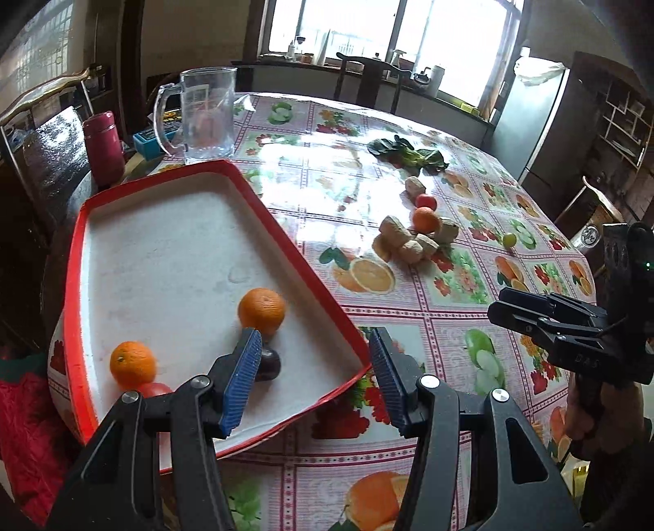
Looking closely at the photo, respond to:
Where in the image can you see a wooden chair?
(45, 123)

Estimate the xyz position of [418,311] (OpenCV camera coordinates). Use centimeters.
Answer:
(10.0, 4.2, 22.5)

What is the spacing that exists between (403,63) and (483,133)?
813mm

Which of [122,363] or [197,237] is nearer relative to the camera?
[122,363]

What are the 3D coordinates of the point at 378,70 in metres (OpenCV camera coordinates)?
(0.387, -1.193, 1.139)

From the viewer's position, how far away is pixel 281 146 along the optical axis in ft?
1.321

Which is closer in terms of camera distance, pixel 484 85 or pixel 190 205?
pixel 190 205

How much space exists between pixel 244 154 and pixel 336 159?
0.155m

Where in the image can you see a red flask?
(104, 143)

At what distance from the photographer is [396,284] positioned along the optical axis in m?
0.242

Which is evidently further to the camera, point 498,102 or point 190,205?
point 498,102

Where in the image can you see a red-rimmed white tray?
[78,253]

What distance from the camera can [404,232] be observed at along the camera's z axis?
0.859 ft

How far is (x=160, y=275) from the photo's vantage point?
199 millimetres

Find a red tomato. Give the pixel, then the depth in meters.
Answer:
[153, 388], 0.117 meters

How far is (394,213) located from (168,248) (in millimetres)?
281

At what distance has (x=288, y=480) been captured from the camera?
0.387 ft

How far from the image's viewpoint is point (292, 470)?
0.405 feet

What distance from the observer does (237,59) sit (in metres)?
1.147

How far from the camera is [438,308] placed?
231 millimetres

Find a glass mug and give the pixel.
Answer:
(204, 114)

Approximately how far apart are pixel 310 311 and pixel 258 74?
168.9 cm

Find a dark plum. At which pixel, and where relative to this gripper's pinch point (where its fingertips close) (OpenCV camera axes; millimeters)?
[268, 364], offset (-29, 27, 20)
